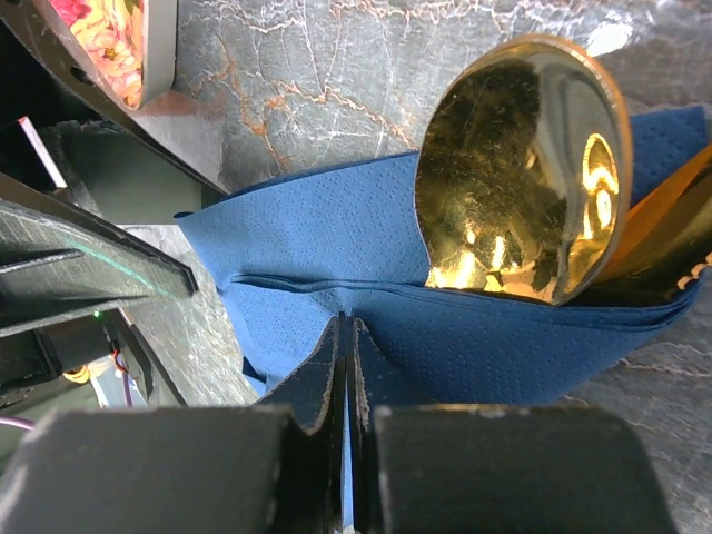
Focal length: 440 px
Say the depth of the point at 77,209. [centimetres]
14.0cm
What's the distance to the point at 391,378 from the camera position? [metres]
0.092m
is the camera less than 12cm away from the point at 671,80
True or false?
true
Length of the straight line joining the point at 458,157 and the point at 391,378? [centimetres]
4.9cm
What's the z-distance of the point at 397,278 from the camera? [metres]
0.126m
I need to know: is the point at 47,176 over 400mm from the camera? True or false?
false
